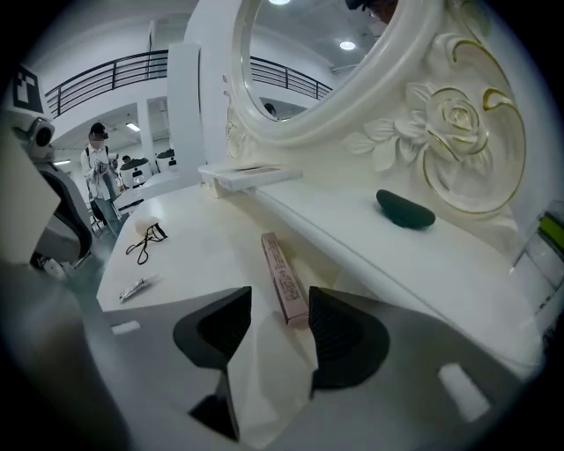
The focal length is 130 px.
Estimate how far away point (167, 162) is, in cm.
180.3
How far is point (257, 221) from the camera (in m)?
0.27
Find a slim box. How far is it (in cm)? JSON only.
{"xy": [284, 275], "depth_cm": 13.6}
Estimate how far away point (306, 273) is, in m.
0.16
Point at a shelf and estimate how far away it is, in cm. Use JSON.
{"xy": [352, 238], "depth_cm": 7.7}
